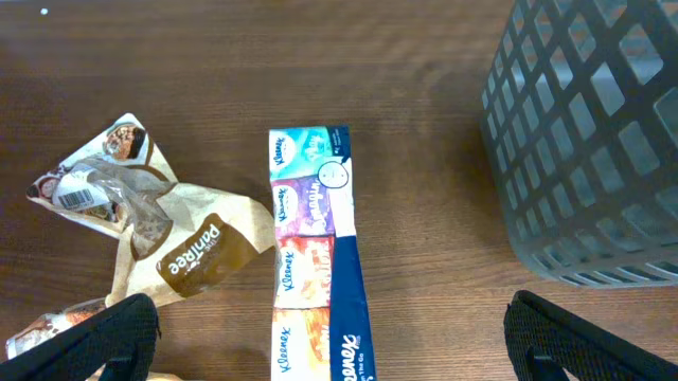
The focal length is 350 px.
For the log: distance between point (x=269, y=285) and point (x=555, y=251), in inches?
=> About 9.3 in
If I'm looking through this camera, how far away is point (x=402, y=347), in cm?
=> About 29.5 cm
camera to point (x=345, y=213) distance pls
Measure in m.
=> About 0.279 m
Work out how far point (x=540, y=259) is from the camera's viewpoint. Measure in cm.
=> About 27.8 cm
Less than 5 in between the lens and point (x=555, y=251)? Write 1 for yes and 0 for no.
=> 0
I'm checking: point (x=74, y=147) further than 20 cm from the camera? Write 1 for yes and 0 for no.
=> 1
